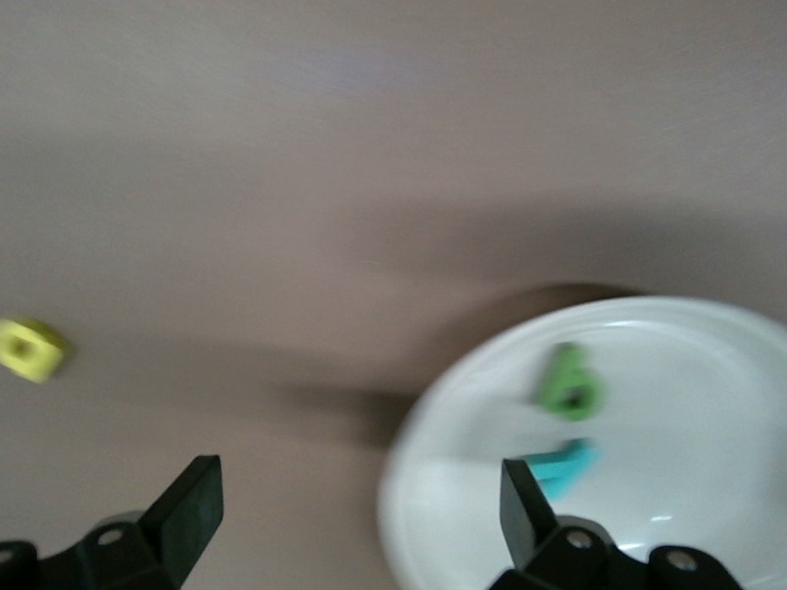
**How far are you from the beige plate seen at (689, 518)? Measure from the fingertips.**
0.169 m

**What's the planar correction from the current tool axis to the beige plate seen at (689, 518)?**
right 0.151 m and down 0.053 m

